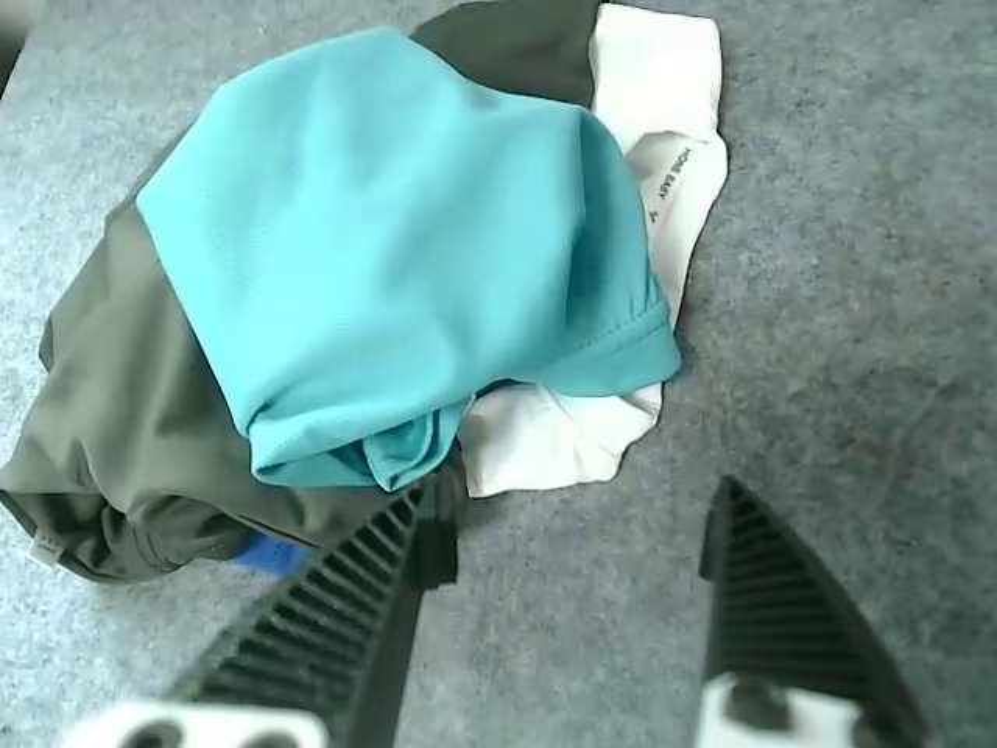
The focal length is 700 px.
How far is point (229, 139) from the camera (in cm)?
22.9
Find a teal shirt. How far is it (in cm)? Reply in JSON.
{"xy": [390, 237], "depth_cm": 21.4}
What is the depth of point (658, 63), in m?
0.309
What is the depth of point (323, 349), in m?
0.211
